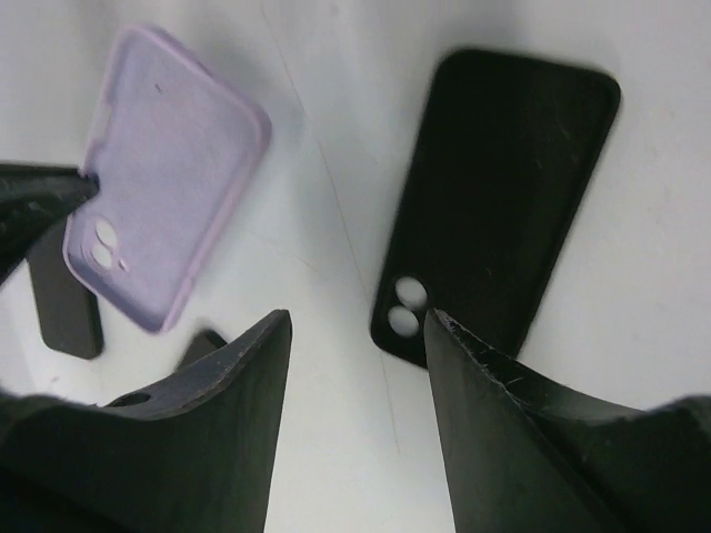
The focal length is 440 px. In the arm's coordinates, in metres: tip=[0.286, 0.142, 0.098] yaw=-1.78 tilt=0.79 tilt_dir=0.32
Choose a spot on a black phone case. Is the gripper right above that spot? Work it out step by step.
Black phone case: pixel (514, 128)
Spot straight below the gripper: (423, 261)
Offset right in the image ≈ 0.040 m
Offset up in the image ≈ 0.064 m
Image right, in the arm's axes = (cos(yaw), sin(yaw)) = (cos(-1.78), sin(-1.78)) = (-0.208, -0.978)
Image up, in the arm's axes = (-sin(yaw), cos(yaw)) = (0.978, -0.208)
Move = offset right · image right + offset up · image up = 0.040 · (-0.208, -0.978) + 0.064 · (0.978, -0.208) = (0.054, -0.052) m
Goal = tip + move = (0.286, 0.142) + (0.054, -0.052) = (0.340, 0.090) m
Distance to move = √(0.054² + (-0.052)²) = 0.075 m
Lined up (within 0.02 m)? 0.075 ≥ 0.02, so no
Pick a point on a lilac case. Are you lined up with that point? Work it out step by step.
Lilac case: pixel (179, 143)
Spot straight below the gripper: (423, 261)
Offset right in the image ≈ -0.102 m
Offset up in the image ≈ 0.057 m
Image right, in the arm's axes = (cos(yaw), sin(yaw)) = (cos(-1.78), sin(-1.78)) = (-0.208, -0.978)
Image up, in the arm's axes = (-sin(yaw), cos(yaw)) = (0.978, -0.208)
Move = offset right · image right + offset up · image up = -0.102 · (-0.208, -0.978) + 0.057 · (0.978, -0.208) = (0.077, 0.088) m
Goal = tip + move = (0.286, 0.142) + (0.077, 0.088) = (0.363, 0.230) m
Distance to move = √(0.077² + 0.088²) = 0.117 m
Lined up (within 0.02 m)? 0.117 ≥ 0.02, so no
